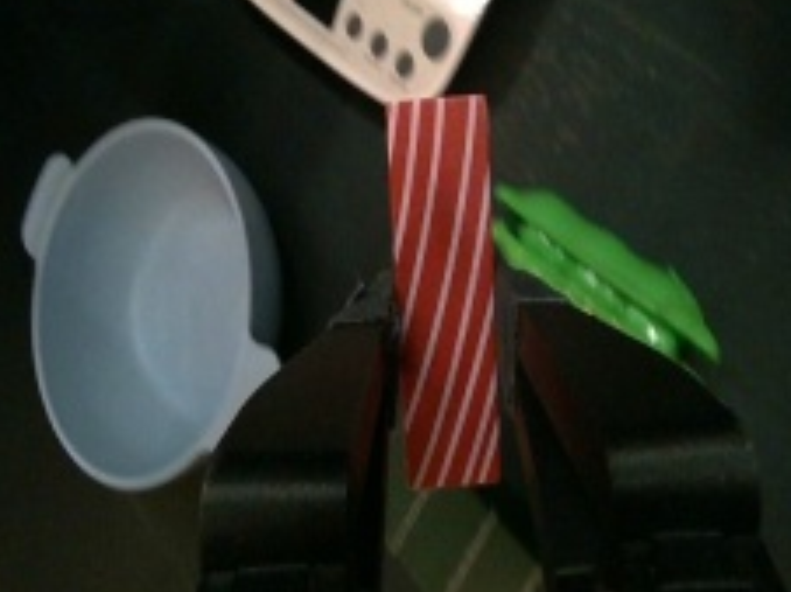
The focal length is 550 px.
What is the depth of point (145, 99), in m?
0.331
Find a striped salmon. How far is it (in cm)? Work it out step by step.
Position in the image: (446, 338)
Endpoints: (397, 294), (495, 290)
Size in pixels = sqrt((495 - 397)^2 + (294 - 290)^2) = 98 px
Actual size: about 2.3 cm
Distance from the camera = focal length * actual size / size in pixels = 550 * 2.3 / 98 = 12.9 cm
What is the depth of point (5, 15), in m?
0.378
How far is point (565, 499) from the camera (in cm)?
10.9
